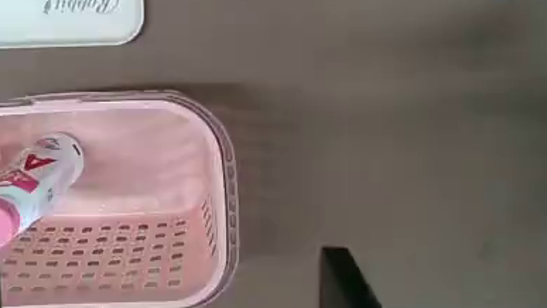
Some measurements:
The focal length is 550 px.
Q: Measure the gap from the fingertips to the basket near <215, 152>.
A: 30.9 cm
